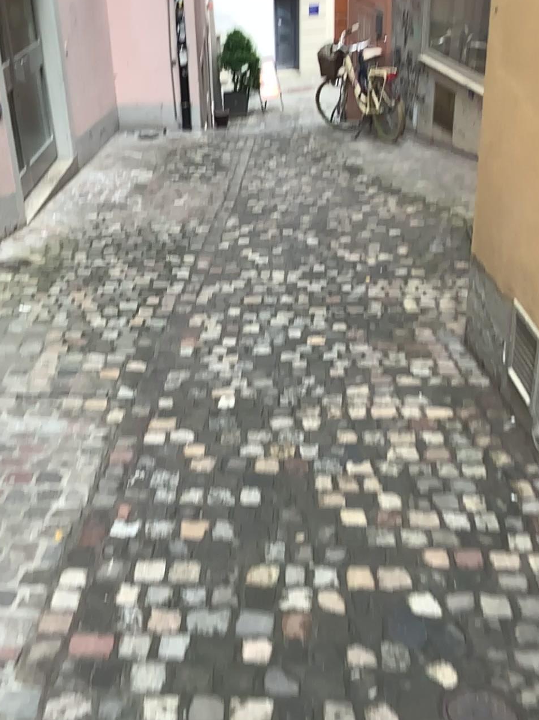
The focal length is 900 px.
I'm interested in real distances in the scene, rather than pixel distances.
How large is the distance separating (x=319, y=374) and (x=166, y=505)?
44.4 inches

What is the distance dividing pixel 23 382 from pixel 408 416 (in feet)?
5.09

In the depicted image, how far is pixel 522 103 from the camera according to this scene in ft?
10.4

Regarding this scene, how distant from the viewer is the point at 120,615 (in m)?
2.35

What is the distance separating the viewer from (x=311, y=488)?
293cm

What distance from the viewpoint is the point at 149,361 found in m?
3.84

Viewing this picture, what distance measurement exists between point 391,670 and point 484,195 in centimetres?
216

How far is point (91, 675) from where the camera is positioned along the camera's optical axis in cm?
217

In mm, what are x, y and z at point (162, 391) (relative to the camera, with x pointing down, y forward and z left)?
(124, 3583, 427)

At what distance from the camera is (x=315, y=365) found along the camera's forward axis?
3794mm

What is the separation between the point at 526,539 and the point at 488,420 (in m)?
0.72

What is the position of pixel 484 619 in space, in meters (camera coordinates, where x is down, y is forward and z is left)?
(0.66, 2.38, -0.55)

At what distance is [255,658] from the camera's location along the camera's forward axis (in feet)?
7.32

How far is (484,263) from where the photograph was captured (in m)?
3.85

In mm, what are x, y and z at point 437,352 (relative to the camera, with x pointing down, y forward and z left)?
(-33, 3934, -727)

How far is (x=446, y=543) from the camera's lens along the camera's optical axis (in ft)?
8.82
